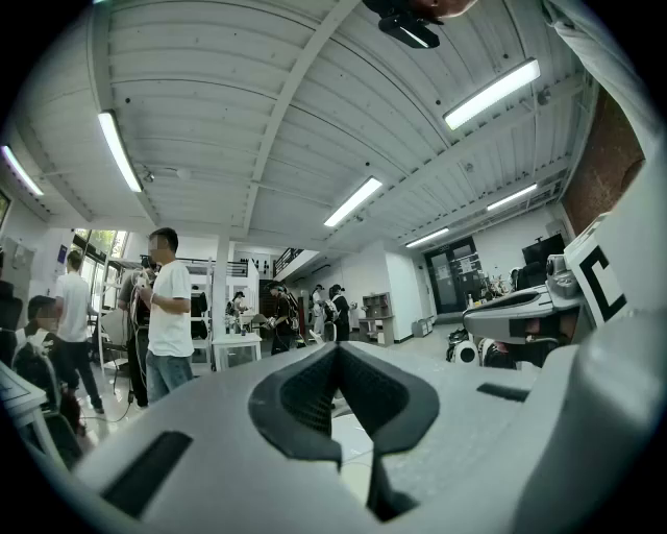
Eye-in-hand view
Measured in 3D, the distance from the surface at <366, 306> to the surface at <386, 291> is 0.80 m.
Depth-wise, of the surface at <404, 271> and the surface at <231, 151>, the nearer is the surface at <231, 151>.
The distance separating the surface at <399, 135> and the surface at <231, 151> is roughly 2.09 m.
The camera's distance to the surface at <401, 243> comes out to 4.78 m.
